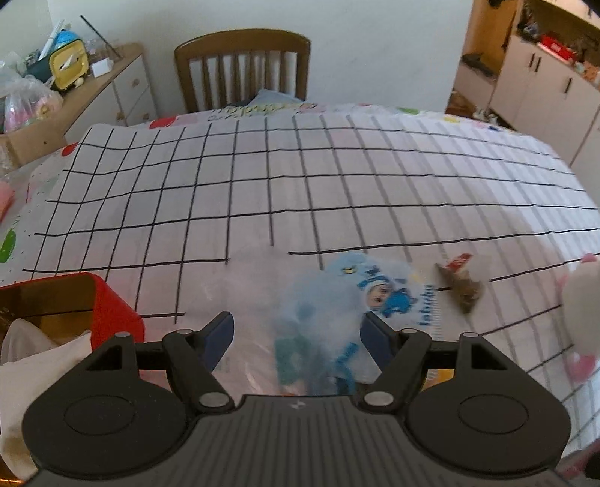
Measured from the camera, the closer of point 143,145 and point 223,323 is point 223,323.
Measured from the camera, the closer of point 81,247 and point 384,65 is point 81,247.
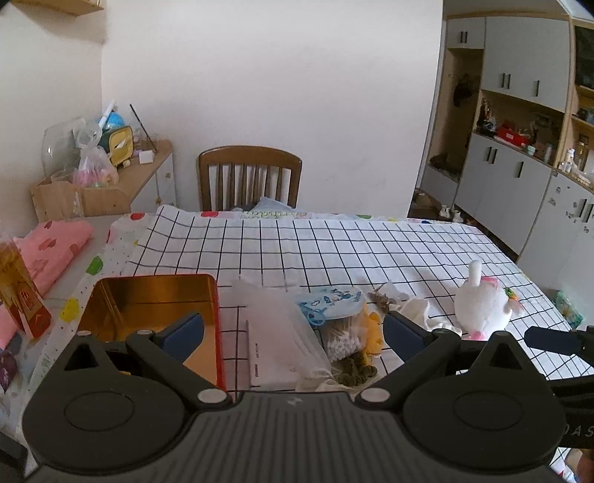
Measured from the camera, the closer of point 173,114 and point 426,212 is point 173,114.
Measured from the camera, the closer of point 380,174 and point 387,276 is point 387,276.
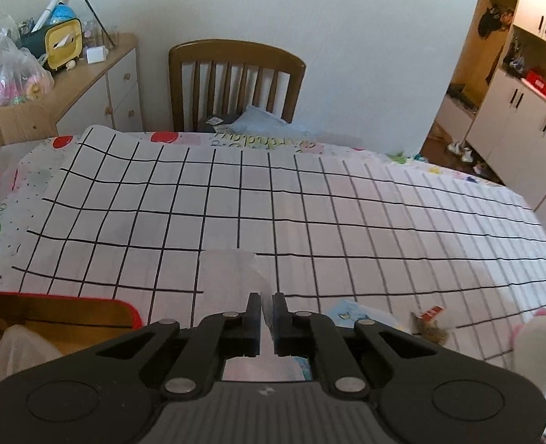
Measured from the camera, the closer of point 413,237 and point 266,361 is point 266,361.
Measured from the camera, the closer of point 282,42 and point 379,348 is point 379,348.
